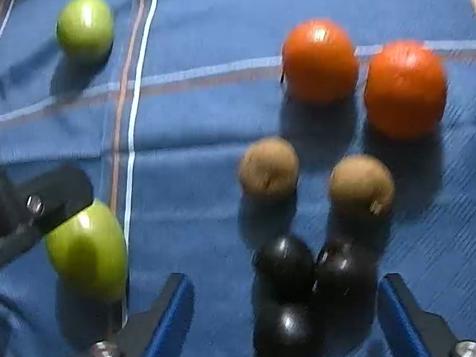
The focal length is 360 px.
Query: Is a leftward move in the image the correct choice for getting from the small dark fruit at (285, 259) to the green fruit at (86, 249)?
Result: yes
Query: To put a marker next to the green fruit at (86, 249) on the side nearest the small dark fruit at (285, 259), should it go on the right or left of the green fruit at (86, 249) in the photo?
Result: right
